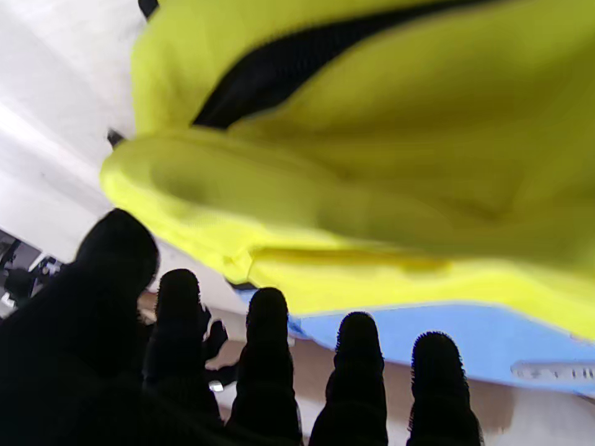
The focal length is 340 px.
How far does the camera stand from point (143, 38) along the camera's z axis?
0.169 meters

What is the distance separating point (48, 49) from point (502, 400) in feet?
2.147

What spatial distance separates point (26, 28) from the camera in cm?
19.5

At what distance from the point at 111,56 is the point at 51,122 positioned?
0.459 ft

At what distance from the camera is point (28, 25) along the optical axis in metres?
0.193

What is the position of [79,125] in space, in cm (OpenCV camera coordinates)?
(-18.5, -8.3, 27.7)

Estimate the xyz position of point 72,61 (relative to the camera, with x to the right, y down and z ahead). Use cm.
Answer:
(-14.5, -10.4, 21.0)

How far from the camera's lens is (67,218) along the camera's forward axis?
542 millimetres

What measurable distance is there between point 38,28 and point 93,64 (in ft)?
0.109

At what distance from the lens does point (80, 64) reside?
0.209 metres

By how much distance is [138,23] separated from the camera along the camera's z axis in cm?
16.8

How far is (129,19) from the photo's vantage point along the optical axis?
0.550 feet

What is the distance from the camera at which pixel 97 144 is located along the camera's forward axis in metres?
0.297

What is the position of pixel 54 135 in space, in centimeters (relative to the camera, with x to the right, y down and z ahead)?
(-23.1, -8.2, 30.8)

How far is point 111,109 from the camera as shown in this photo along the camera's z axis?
0.243 meters
